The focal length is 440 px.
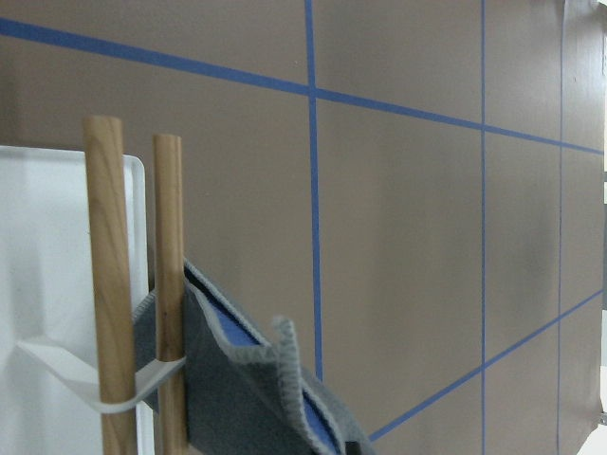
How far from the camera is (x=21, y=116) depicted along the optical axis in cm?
28.1

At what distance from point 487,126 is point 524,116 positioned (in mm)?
167

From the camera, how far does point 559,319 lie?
1008mm

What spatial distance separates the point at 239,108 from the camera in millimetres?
395

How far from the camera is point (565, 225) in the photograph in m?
1.03

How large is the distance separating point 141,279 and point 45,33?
0.18 meters

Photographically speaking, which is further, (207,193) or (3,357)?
(207,193)

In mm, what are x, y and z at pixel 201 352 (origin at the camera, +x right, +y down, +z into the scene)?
(-43, 52, 187)

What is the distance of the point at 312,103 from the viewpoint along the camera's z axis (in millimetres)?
457

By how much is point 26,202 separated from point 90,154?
0.512ft

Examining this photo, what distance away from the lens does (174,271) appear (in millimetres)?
197

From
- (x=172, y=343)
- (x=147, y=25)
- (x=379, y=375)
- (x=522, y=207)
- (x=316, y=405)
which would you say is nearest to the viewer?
(x=316, y=405)

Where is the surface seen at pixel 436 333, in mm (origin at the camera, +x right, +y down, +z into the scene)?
(191, 149, 636)

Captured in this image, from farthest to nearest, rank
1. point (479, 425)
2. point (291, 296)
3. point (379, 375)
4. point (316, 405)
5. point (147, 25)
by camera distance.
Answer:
point (479, 425) → point (379, 375) → point (291, 296) → point (147, 25) → point (316, 405)

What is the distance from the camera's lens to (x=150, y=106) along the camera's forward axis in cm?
33.9

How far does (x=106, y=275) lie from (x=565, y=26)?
1187 mm

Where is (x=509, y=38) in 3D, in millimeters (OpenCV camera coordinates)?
(371, -346, 794)

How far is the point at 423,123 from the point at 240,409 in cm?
51.7

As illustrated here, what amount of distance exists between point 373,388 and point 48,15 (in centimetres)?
48.6

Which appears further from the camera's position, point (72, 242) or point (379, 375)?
point (379, 375)

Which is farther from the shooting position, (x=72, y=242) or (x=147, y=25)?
(x=147, y=25)

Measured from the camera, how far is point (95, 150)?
0.528 ft

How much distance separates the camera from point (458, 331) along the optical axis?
2.231ft
